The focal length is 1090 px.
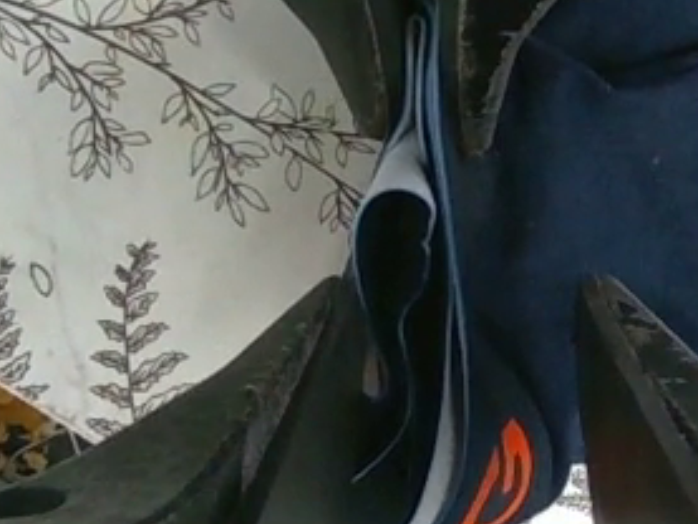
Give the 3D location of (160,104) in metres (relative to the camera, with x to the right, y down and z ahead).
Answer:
(-0.028, -0.024, 0.165)

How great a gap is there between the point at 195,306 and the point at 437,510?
50mm

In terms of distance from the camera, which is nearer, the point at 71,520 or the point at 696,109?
the point at 71,520

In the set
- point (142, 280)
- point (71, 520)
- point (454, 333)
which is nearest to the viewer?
point (71, 520)

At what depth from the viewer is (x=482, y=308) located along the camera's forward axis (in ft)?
0.553

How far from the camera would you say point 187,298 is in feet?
0.566

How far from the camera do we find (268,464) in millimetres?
91

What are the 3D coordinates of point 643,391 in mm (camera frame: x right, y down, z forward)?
(27, 12, 100)

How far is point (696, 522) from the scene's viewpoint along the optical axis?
7.1 centimetres

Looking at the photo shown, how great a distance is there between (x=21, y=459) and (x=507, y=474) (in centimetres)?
7.4

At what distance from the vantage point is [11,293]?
0.163 metres

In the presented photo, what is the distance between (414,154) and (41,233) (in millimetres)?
57

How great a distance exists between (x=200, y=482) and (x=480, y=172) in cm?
9.5

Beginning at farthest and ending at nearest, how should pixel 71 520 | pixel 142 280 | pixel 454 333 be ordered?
pixel 142 280, pixel 454 333, pixel 71 520

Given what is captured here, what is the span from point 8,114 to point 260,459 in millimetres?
87

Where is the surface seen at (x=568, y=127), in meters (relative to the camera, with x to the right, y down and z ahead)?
(0.035, -0.021, 0.168)

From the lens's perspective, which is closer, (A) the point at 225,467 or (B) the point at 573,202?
(A) the point at 225,467

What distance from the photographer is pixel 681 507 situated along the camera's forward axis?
0.252 ft

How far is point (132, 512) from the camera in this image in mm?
75

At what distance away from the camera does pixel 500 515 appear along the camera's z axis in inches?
6.54

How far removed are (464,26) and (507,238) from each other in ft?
0.182

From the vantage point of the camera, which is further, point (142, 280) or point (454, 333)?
point (142, 280)

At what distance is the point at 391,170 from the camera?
14.0 centimetres
